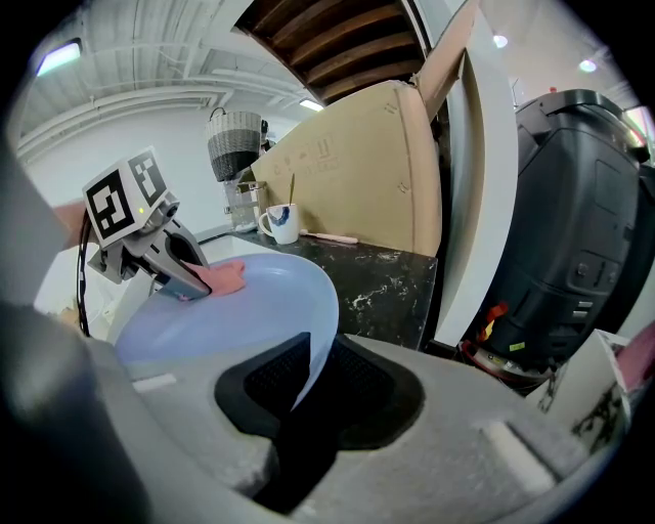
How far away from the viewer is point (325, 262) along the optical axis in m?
0.279

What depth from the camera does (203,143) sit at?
1.520m

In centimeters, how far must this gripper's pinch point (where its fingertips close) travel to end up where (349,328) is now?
5.5

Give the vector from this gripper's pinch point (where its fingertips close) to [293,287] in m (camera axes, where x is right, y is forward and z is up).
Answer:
(-0.030, 0.073, 0.020)

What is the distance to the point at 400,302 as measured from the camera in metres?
0.168

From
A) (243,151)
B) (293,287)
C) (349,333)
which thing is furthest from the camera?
(243,151)

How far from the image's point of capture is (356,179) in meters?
0.267

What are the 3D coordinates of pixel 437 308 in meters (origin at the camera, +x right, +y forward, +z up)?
(0.567, 0.656, -0.248)

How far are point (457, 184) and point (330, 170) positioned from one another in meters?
1.075

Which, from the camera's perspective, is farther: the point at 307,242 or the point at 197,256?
the point at 307,242

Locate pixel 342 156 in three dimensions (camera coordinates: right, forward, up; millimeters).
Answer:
(33, 255, 192)

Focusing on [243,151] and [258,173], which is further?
[243,151]

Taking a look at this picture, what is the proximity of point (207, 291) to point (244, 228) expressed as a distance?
1.426 feet

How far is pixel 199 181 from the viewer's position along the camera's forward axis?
165.1 cm

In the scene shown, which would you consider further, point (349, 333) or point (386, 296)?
point (386, 296)

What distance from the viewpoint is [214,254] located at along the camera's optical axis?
1.337 feet

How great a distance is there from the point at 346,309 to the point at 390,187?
0.692 feet

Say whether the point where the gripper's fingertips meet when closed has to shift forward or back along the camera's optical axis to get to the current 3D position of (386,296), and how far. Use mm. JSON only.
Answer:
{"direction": "forward", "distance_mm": 75}

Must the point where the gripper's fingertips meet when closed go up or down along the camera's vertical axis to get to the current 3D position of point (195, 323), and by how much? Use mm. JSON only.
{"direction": "down", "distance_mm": 24}

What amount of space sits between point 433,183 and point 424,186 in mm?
59

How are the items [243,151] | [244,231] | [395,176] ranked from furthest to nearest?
[243,151]
[244,231]
[395,176]

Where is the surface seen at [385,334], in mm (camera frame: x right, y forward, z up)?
(59, 135, -72)

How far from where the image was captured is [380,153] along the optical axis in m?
0.213

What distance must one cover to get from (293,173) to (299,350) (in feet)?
1.271

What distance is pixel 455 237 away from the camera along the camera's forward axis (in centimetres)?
68.3

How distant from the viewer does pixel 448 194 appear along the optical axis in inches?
53.18

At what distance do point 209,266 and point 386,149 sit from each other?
1.093ft
